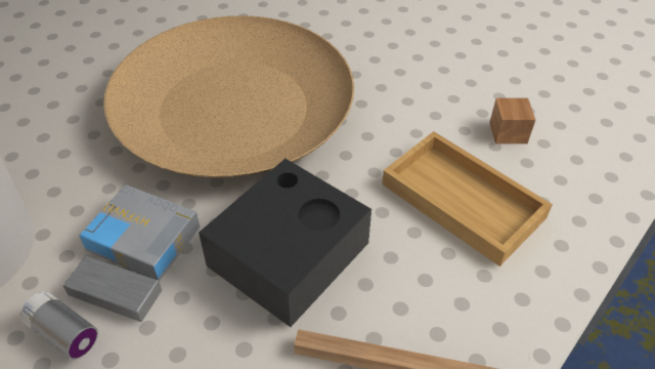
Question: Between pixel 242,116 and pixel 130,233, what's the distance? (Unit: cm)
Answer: 17 cm

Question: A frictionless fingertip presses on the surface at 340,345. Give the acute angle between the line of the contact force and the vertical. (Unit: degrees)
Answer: 0°

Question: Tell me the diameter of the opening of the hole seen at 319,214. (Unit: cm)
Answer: 3 cm

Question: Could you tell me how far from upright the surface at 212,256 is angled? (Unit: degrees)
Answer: 0°

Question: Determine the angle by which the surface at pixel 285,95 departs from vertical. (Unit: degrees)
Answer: 90°

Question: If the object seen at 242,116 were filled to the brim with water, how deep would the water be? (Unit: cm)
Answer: 3 cm

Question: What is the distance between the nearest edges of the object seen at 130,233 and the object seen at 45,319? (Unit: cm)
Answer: 5 cm

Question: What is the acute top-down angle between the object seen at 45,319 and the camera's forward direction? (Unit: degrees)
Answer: 56°

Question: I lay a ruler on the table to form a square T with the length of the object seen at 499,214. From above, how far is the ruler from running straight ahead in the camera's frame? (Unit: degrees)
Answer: 45°

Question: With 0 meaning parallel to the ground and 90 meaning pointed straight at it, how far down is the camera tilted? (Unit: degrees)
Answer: 48°

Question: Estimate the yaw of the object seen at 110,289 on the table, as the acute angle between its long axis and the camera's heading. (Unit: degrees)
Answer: 70°

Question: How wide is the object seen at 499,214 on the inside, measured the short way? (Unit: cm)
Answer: 6 cm

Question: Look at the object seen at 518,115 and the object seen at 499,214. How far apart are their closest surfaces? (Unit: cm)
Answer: 4 cm

